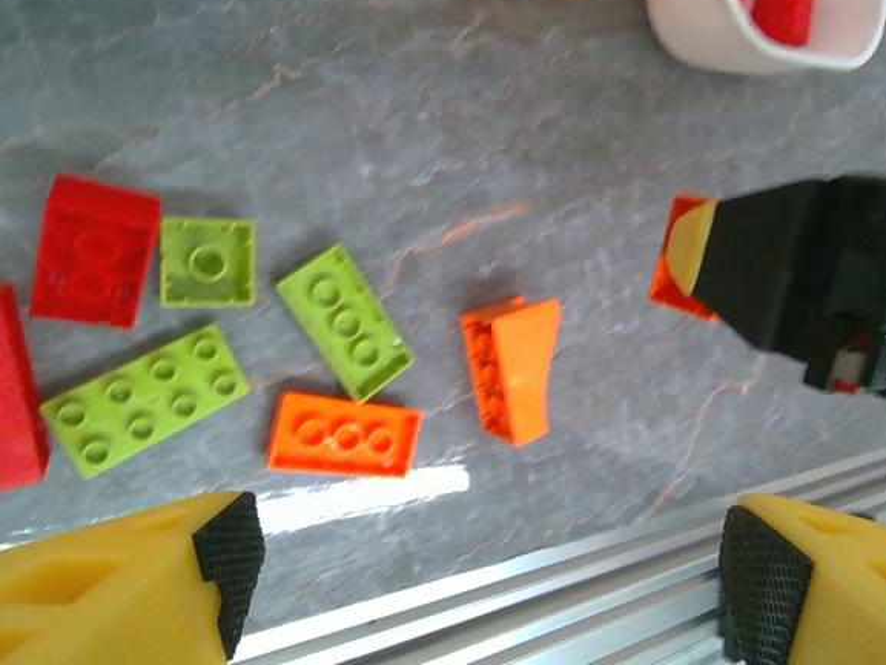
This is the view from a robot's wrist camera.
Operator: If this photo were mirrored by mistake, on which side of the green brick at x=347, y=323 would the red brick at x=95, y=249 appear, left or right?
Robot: right
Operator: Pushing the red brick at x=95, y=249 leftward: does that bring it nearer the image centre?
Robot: no
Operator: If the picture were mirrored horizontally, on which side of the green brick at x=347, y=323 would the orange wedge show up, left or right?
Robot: left
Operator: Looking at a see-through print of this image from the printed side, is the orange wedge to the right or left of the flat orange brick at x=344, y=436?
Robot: right
